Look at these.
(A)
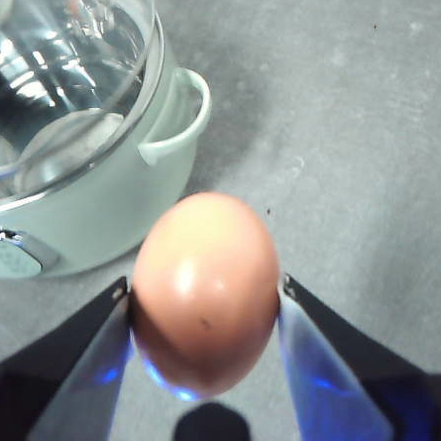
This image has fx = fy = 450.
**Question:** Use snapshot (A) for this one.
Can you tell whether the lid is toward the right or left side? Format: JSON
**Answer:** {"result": "left"}

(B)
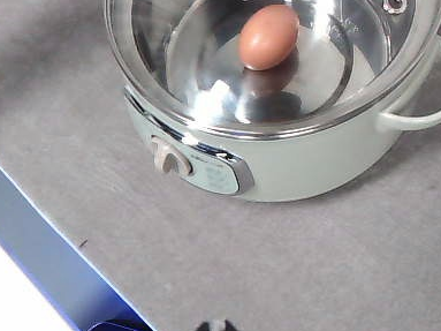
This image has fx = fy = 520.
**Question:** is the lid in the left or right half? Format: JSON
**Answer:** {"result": "right"}

